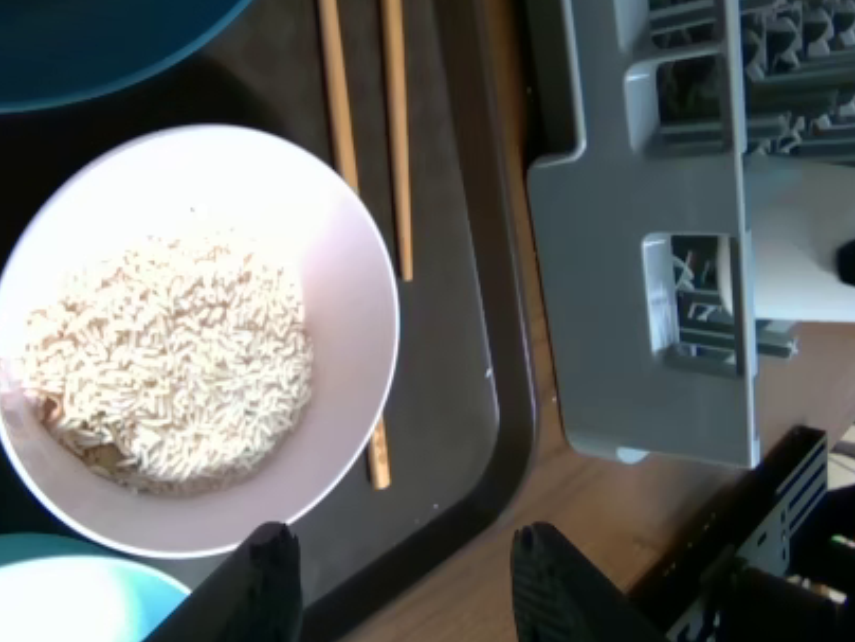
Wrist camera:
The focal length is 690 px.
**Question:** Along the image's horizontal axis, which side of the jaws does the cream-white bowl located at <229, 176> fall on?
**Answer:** left

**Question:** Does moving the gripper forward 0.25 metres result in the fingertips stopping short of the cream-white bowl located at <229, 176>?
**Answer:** no

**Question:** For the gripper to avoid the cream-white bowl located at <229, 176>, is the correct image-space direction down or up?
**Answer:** down

